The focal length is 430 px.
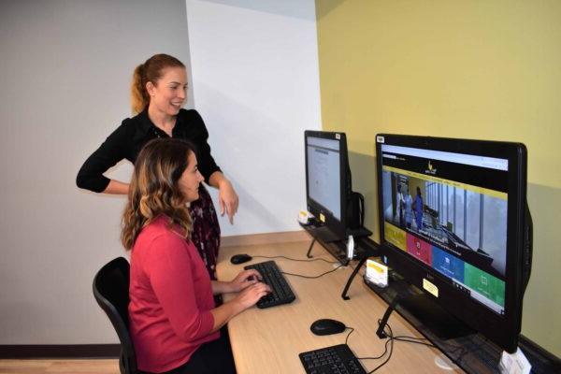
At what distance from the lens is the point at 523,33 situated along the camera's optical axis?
96 centimetres

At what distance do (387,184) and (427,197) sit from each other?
0.68ft

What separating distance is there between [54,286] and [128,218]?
172 cm

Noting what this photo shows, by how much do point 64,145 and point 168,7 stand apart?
3.35 feet

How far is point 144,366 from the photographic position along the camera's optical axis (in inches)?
55.9

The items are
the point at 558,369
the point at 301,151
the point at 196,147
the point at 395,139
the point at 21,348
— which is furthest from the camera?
the point at 21,348

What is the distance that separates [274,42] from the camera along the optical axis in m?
2.31

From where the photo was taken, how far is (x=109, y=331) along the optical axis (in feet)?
9.33

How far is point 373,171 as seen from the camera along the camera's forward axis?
1.82 m

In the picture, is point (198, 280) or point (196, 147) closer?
point (198, 280)

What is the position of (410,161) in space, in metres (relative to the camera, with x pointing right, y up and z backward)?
(0.33, 0.07, -1.10)

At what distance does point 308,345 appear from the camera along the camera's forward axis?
1178 mm

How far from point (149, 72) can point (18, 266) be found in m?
1.71

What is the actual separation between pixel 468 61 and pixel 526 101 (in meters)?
0.24

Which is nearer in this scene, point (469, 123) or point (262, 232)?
point (469, 123)

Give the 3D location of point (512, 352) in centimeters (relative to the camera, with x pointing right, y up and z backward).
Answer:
(44, -31, -81)

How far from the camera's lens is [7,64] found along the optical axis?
2.50m

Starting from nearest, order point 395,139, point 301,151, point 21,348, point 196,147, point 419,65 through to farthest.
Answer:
point 395,139
point 419,65
point 196,147
point 301,151
point 21,348

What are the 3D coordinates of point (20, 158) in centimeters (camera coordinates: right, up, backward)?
(-158, 17, -261)

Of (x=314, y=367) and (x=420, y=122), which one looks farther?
(x=420, y=122)

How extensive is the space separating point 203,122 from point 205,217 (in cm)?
50

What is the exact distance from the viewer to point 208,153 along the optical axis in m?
2.12

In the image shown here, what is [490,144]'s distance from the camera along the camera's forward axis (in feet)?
2.63
